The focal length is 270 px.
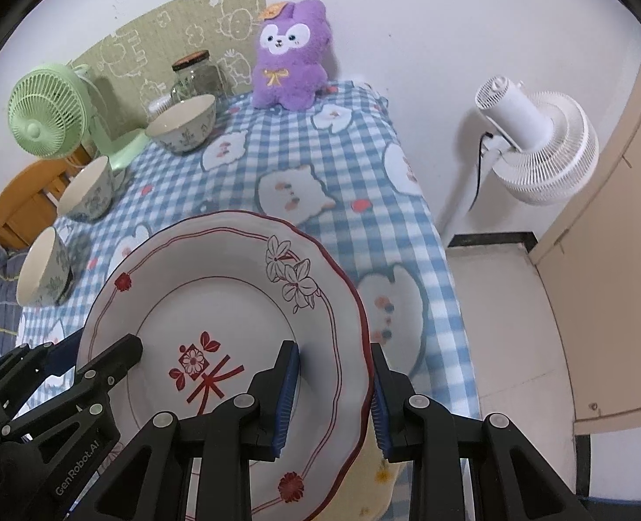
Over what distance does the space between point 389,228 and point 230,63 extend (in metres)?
0.48

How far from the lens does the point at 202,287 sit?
149 millimetres

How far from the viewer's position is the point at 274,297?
13.7 centimetres

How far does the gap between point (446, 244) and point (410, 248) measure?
56.9cm

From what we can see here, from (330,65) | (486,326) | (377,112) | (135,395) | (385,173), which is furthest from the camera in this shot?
(486,326)

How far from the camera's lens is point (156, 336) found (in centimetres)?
13.8

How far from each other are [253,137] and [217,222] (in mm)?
280

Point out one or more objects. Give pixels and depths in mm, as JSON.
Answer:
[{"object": "pale yellow dish", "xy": [372, 476], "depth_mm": 121}, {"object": "white fan", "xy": [538, 135], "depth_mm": 351}]

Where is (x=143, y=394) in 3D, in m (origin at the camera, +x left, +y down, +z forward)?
(0.106, 0.076, 0.119)

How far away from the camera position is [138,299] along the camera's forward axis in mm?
141

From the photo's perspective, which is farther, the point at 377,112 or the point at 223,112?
the point at 223,112

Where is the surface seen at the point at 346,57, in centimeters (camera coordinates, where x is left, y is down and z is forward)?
(-4.7, -41.7, 43.2)

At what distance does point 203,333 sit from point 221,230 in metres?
0.06

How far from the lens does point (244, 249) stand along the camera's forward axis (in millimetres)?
142

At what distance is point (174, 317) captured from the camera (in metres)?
0.14

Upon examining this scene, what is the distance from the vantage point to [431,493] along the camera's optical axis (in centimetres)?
3.8

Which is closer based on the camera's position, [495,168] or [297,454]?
[297,454]

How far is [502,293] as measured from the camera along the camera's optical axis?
951 millimetres
